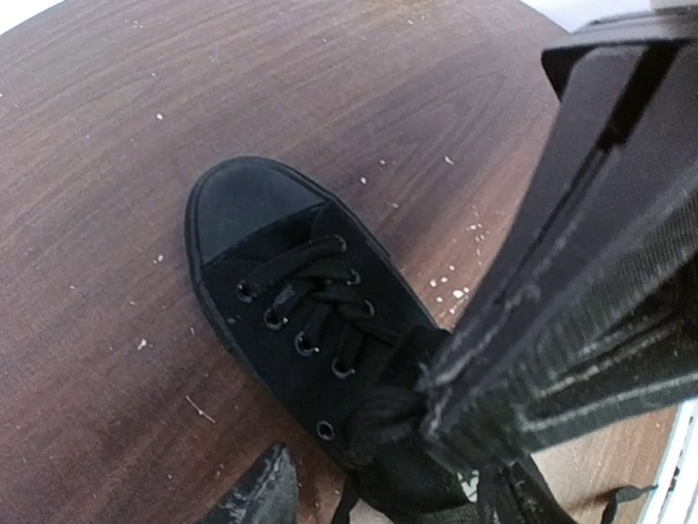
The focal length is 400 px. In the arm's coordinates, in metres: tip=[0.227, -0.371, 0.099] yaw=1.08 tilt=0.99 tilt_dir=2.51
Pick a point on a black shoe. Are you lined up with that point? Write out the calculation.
Black shoe: pixel (303, 297)
Where the gripper would land if it went straight down: (387, 464)
Gap right in the picture ~ -0.025 m
Gap up in the picture ~ 0.064 m
Picture right, in the arm's axes = (cos(yaw), sin(yaw)) = (cos(1.08), sin(1.08)) = (0.471, 0.882)
Picture up, in the arm's axes = (-sin(yaw), cos(yaw)) = (-0.882, 0.471)
Move = gap right * picture right + gap up * picture up = -0.025 * (0.471, 0.882) + 0.064 * (-0.882, 0.471) = (-0.068, 0.008) m
New position = tip + move = (0.227, -0.371) + (-0.068, 0.008) = (0.159, -0.363) m
Length of the move = sqrt((-0.068)**2 + 0.008**2) = 0.068 m
Lined up (within 0.02 m)? 0.068 >= 0.02, so no
